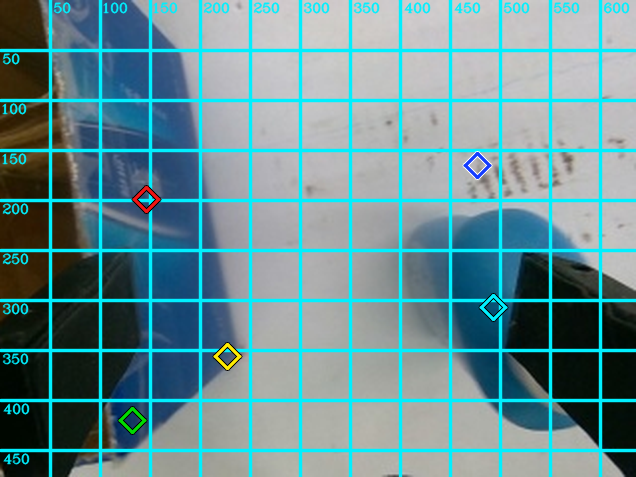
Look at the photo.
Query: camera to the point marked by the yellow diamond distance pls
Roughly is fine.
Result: 31 cm
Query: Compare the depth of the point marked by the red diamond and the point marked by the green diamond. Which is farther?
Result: the point marked by the red diamond
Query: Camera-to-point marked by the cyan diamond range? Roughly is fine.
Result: 16 cm
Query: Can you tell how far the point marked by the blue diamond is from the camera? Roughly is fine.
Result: 32 cm
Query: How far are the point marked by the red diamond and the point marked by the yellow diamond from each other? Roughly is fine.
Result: 14 cm
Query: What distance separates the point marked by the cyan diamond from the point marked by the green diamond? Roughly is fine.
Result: 15 cm
